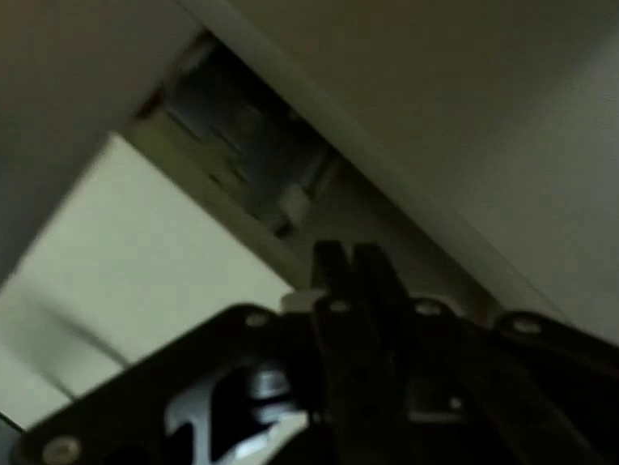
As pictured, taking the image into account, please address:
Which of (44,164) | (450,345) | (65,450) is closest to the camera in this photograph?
(65,450)

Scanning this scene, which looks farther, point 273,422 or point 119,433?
point 273,422

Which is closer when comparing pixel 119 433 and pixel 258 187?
pixel 119 433

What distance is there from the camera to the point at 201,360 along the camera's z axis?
0.104m

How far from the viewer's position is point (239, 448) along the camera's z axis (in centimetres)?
11.7

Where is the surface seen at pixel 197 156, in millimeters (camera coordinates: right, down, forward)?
(-37, -25, 193)

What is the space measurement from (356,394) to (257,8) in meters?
0.145

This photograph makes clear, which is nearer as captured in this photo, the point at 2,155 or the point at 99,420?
the point at 99,420

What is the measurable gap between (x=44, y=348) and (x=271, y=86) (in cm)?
18.4

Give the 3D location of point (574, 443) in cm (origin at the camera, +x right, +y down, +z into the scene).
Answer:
(3.5, 2.8, 8.5)

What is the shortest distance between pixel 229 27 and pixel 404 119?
70 mm

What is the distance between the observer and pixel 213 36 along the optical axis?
204 millimetres

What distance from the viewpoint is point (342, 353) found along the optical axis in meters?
0.104

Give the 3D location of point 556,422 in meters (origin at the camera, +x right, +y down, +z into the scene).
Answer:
(0.035, 0.027, 0.091)

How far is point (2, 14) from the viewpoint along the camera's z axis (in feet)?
0.737

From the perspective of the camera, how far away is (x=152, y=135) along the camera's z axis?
174mm

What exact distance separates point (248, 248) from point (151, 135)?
0.045 m

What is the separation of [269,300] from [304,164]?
52 mm

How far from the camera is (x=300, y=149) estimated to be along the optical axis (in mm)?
217

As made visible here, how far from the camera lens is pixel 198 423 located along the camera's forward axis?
9.9 centimetres

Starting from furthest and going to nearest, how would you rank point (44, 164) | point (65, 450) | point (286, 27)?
point (44, 164) > point (286, 27) > point (65, 450)

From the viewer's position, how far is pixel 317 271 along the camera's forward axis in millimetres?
161
